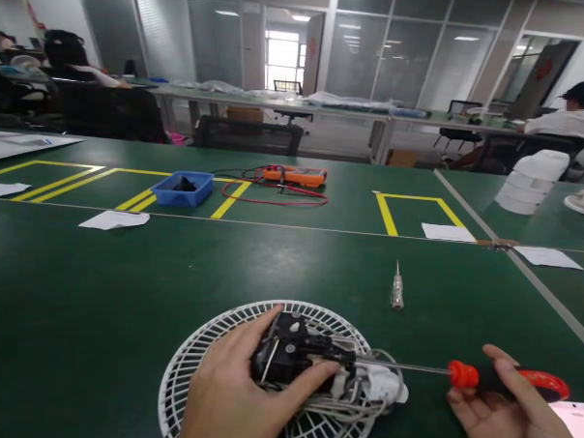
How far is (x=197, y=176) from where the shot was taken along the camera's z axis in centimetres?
79.8

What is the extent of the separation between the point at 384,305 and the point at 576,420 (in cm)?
24.3

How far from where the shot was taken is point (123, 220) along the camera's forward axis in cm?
64.4

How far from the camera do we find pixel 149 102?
2128mm

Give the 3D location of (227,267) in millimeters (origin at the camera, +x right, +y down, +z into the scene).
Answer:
(-103, 107, 527)

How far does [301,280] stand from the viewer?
50.1 centimetres

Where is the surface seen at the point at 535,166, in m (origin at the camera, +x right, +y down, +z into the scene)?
(0.633, -0.183, 0.718)

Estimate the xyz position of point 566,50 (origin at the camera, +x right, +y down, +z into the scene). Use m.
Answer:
(4.599, -3.754, 4.471)

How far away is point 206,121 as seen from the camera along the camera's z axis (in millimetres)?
1253

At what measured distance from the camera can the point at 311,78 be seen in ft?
19.61

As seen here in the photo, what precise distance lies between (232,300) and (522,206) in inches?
31.51

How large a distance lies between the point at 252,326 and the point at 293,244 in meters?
0.33

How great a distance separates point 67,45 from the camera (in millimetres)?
2429

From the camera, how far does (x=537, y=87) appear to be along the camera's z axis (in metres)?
5.02

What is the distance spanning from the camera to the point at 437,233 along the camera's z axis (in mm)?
638
